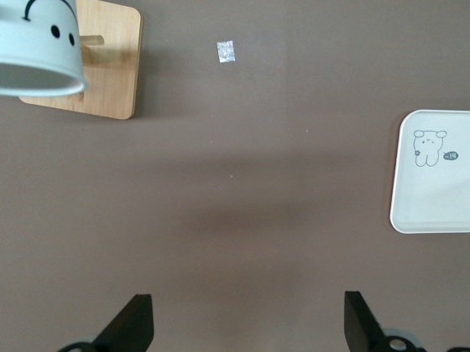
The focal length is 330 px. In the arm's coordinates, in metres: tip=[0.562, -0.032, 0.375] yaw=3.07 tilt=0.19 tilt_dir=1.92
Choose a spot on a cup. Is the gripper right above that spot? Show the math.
Cup: pixel (38, 35)
Where the gripper would land: (246, 156)
Offset right in the image ≈ -0.136 m
Offset up in the image ≈ 0.141 m
Image right, in the arm's axes = (cos(yaw), sin(yaw)) = (cos(3.07), sin(3.07)) = (-0.997, 0.072)
Image up, in the arm's axes = (-sin(yaw), cos(yaw)) = (-0.072, -0.997)
Move = offset right × image right + offset up × image up = -0.136 × (-0.997, 0.072) + 0.141 × (-0.072, -0.997) = (0.125, -0.150) m
New position = tip + move = (0.562, -0.032) + (0.125, -0.150) = (0.687, -0.182) m
Length of the move = √(0.125² + (-0.150)²) = 0.195 m
Lined up (within 0.02 m)? 0.195 ≥ 0.02, so no
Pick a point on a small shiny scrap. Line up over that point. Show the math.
Small shiny scrap: pixel (226, 52)
Where the gripper would land: (246, 156)
Offset right in the image ≈ -0.026 m
Offset up in the image ≈ 0.161 m
Image right, in the arm's axes = (cos(yaw), sin(yaw)) = (cos(3.07), sin(3.07)) = (-0.997, 0.072)
Image up, in the arm's axes = (-sin(yaw), cos(yaw)) = (-0.072, -0.997)
Move = offset right × image right + offset up × image up = -0.026 × (-0.997, 0.072) + 0.161 × (-0.072, -0.997) = (0.014, -0.162) m
New position = tip + move = (0.562, -0.032) + (0.014, -0.162) = (0.576, -0.194) m
Length of the move = √(0.014² + (-0.162)²) = 0.163 m
Lined up to begin with (within 0.02 m)? 0.163 ≥ 0.02, so no
